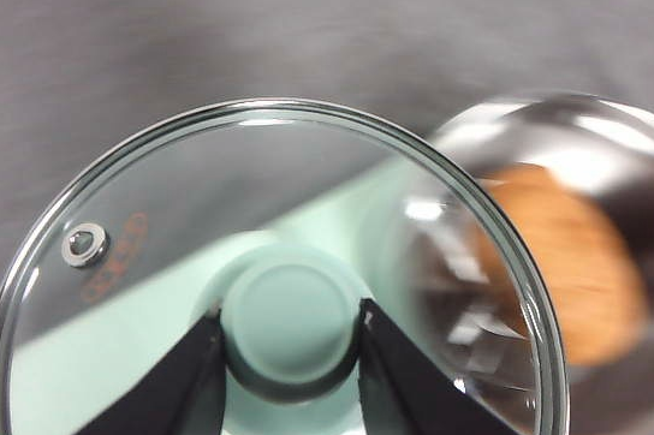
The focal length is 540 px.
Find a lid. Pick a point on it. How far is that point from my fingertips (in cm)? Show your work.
Where the fingertips would meet: at (296, 321), depth ≈ 12.3 cm
Lid: at (123, 280), depth ≈ 15.9 cm
Forward = object depth - fingertip depth = 15.9 - 12.3 = 3.6 cm
Right of the fingertips ≈ -5.0 cm
Down from the fingertips ≈ -0.3 cm
Straight-line distance = sqrt(forward^2 + right^2 + down^2) = sqrt(3.6^2 + (-5.0)^2 + (-0.3)^2) = 6.2 cm
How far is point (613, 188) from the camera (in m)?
0.254
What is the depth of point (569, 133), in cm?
25.0
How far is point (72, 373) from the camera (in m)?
0.151
